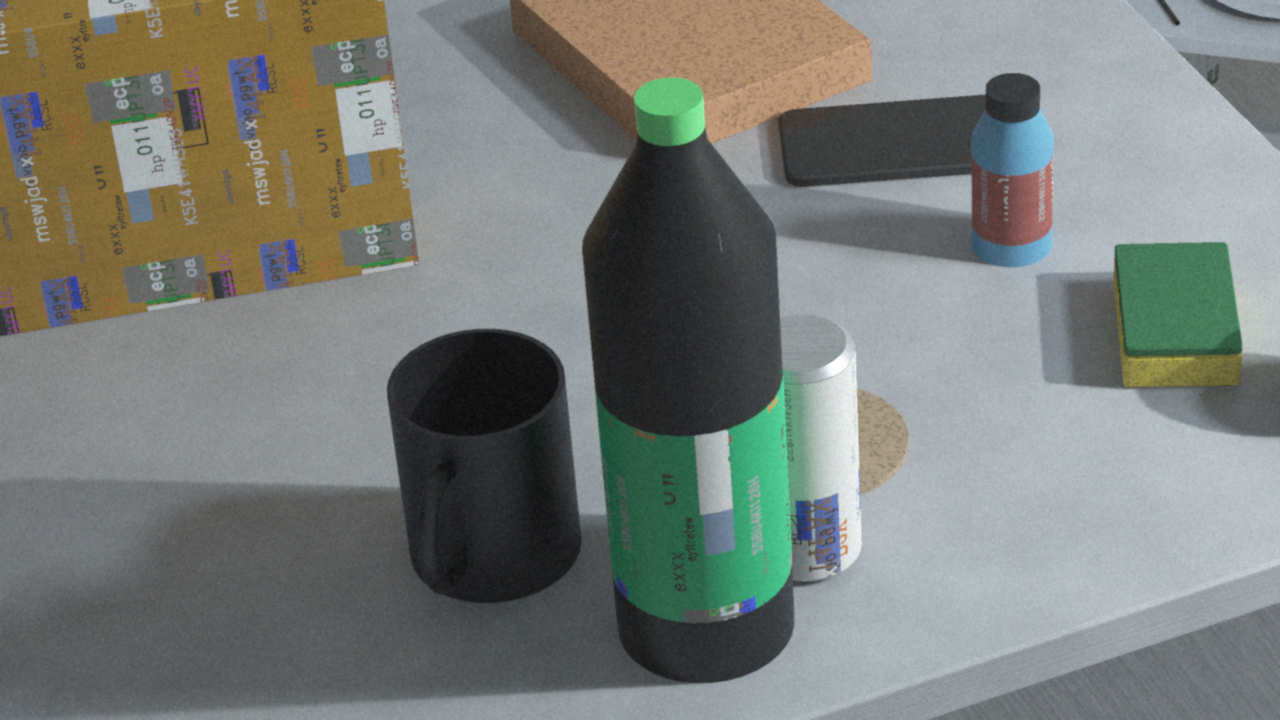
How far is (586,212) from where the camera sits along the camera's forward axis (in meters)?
1.893

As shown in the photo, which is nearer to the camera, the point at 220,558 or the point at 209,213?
the point at 220,558

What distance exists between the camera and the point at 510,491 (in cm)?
159.0

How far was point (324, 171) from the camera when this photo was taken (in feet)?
5.942

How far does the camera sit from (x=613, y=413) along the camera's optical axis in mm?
1494

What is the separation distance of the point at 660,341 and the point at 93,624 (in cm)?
37.0

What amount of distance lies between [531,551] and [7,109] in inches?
15.32

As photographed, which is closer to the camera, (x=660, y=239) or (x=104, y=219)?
(x=660, y=239)

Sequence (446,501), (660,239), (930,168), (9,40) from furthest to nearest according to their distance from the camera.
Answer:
(930,168) → (9,40) → (446,501) → (660,239)

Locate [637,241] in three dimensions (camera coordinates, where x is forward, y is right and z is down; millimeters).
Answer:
(1433, -1, -52)

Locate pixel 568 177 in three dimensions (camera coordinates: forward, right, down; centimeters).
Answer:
(192.3, -4.2, -10.8)

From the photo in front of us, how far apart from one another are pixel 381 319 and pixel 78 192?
7.15 inches

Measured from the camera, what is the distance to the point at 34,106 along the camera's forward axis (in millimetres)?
1749

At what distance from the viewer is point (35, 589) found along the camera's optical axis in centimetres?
166.2

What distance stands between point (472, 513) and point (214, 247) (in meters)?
0.312

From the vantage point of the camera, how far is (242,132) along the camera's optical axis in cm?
178.5

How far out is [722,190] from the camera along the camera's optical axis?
1434 millimetres
